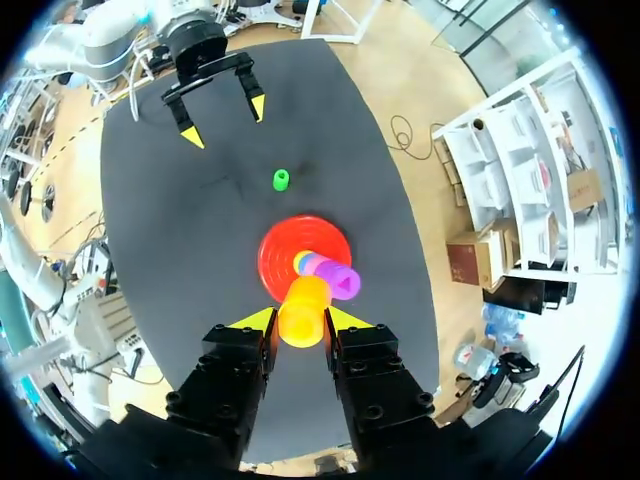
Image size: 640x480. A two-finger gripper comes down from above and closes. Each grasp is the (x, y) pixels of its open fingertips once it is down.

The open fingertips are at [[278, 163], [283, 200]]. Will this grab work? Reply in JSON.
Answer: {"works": true}

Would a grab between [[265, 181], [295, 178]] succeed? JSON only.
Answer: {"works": true}

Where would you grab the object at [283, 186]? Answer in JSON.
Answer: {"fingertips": [[268, 181], [293, 182]]}

